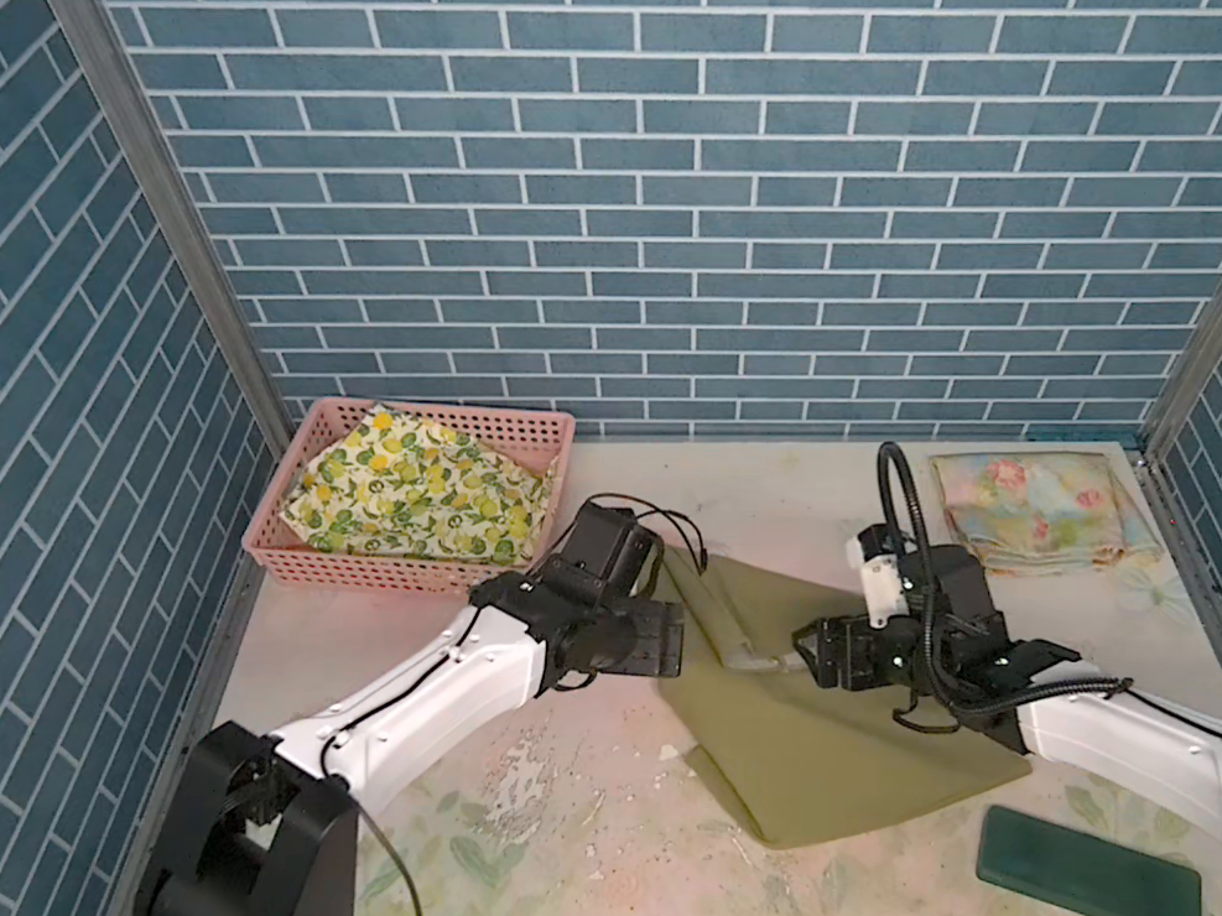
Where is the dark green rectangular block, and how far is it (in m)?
(1056, 864), 0.874 m
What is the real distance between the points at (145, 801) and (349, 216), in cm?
66.7
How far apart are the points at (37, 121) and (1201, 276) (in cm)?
121.5
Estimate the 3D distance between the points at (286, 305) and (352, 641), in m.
0.419
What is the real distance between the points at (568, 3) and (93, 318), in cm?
54.3
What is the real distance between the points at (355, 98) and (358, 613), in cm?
55.2
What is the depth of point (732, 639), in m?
0.973
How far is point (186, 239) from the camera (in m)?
1.005
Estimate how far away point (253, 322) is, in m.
1.123
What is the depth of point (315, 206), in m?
1.006
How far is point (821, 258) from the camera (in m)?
1.060
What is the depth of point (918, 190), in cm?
99.3
